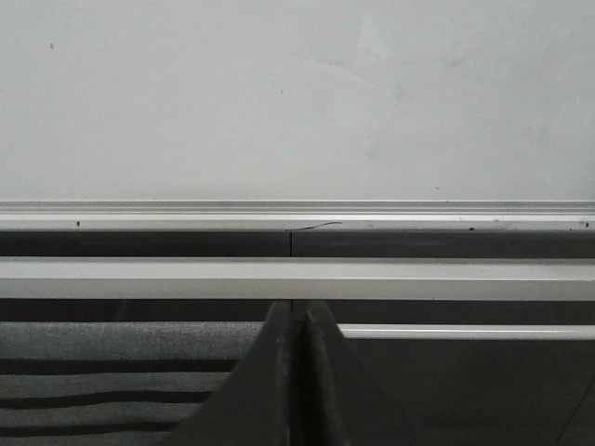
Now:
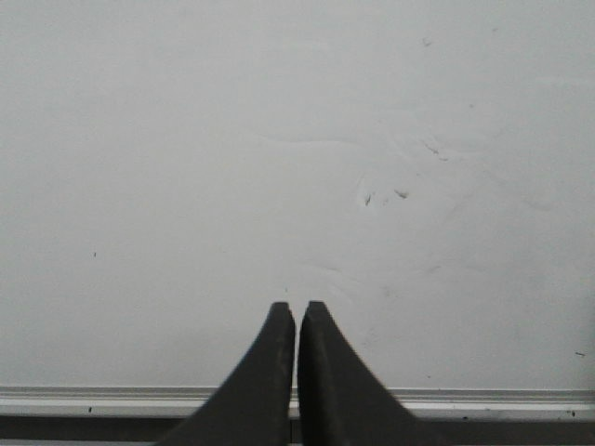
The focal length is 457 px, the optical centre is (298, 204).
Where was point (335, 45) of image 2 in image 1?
out of view
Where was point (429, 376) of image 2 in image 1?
[436, 188]
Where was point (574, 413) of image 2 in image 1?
[587, 223]
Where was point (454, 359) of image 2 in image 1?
[466, 168]
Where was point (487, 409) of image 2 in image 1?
[495, 220]
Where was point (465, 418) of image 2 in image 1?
[471, 229]
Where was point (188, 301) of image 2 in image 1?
[168, 105]
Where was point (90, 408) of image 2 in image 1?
[78, 222]
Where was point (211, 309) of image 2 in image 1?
[196, 115]
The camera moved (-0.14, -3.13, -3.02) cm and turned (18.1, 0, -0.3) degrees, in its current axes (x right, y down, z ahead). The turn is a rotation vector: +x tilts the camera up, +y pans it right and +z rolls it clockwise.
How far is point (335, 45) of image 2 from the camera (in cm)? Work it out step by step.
Same point in image 1: out of view, so can't triangulate
Estimated depth ≈ 22.1 cm
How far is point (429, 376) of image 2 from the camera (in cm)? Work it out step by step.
Same point in image 1: (436, 188)
Lens distortion: small
Corrected for the turn = (436, 188) rotated by (-18.1, 0, 0.3) degrees = (441, 337)
Shift in y = 337 − 376 = -39 px
Pixels from centre = 337 − 204 = 133 px
Depth = (focal length × move down − pixels from centre × move ahead) ÷ shift = (457 × (-3.13) − 133 × (-3.02)) ÷ (-39) = (-1430.41 − (-401.66)) ÷ (-39) = -1028.75 ÷ (-39) = 26.4 cm
